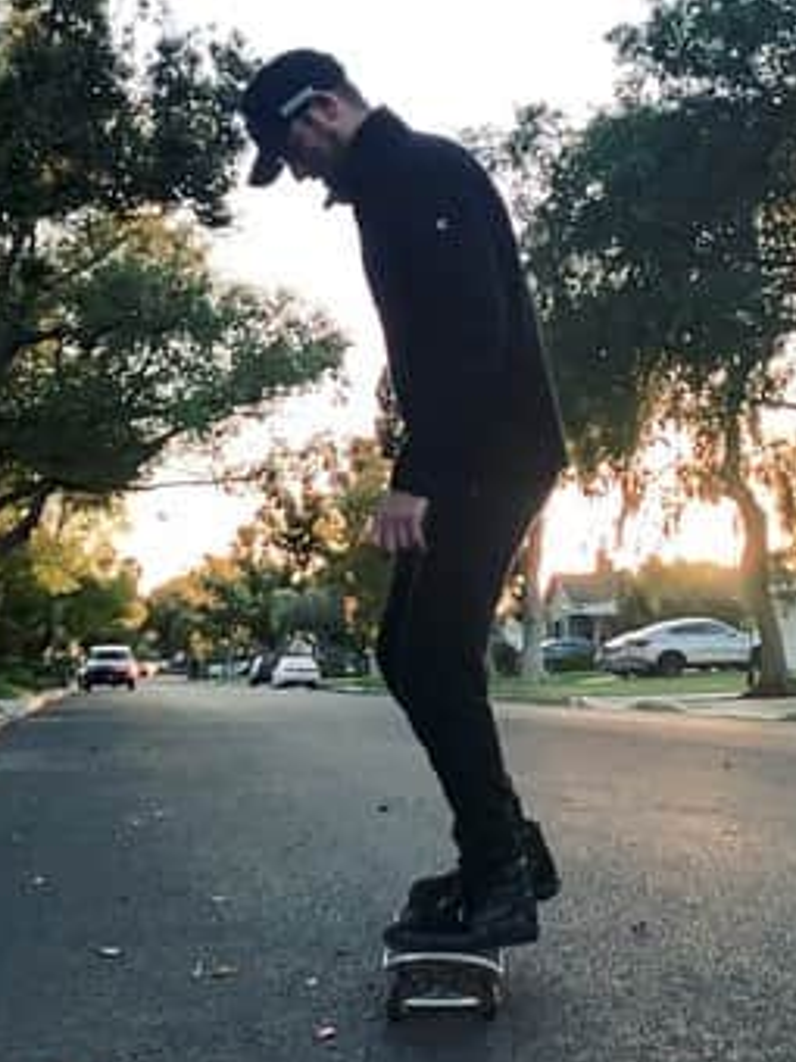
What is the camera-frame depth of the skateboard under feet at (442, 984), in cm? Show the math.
Edges: (383, 987), (506, 988)
True size parallel to the image plane ~ 26.7 cm
Size in pixels = sqrt((506 - 383)**2 + (988 - 987)**2) = 123 px
Focal length ~ 1680 px
Distance = focal length * true size / size in pixels = 1680 * 26.7 / 123 = 364.7 cm
